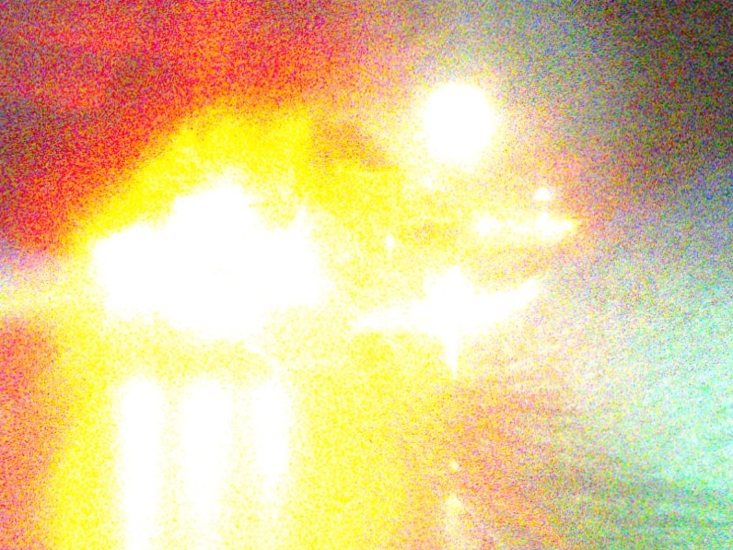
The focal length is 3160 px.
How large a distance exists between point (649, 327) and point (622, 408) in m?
5.42

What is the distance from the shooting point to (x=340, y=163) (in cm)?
3124

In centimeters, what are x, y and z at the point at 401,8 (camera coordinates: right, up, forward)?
(35, 260, 3117)

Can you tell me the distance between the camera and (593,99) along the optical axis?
31.2 m

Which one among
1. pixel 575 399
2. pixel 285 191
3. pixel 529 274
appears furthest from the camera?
pixel 285 191

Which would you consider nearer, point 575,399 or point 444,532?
point 575,399

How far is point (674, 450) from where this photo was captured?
2086cm

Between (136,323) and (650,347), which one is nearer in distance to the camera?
(650,347)

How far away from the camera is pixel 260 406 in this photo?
3235 centimetres

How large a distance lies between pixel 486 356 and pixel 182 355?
4405 millimetres

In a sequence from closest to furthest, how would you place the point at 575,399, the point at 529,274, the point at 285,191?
the point at 575,399, the point at 529,274, the point at 285,191

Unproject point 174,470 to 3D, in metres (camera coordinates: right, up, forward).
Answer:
(-1.96, -1.98, 32.17)

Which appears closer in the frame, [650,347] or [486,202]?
[650,347]

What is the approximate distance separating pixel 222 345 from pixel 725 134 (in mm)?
8692

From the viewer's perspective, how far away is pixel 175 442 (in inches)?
1279

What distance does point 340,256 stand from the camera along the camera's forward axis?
31229 millimetres

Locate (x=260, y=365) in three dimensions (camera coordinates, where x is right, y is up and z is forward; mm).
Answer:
(-1091, -923, 32394)

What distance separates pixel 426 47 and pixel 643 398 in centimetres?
782

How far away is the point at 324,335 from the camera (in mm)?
32405

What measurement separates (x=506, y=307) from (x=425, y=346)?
2.28 m

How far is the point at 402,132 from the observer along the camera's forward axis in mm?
31256

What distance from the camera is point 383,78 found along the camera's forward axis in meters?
31.4

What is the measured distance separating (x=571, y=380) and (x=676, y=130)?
3.55 metres
